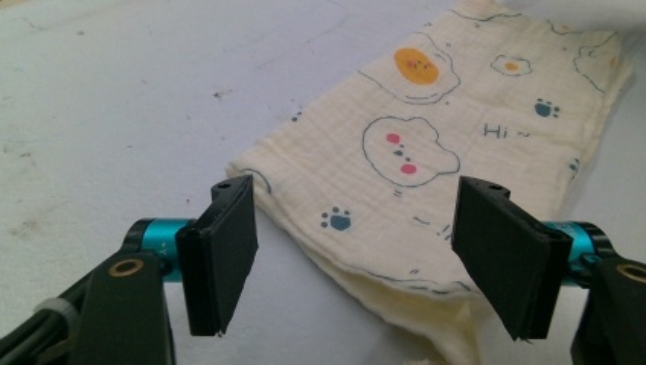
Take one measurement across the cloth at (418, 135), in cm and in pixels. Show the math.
Real size ≈ 14.4 cm
Endpoints: (334, 89), (556, 211)
Size in the image = √((556 − 334)² + (211 − 89)²) = 253 px
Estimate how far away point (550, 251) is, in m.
0.07
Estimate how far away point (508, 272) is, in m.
0.08
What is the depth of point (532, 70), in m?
0.25
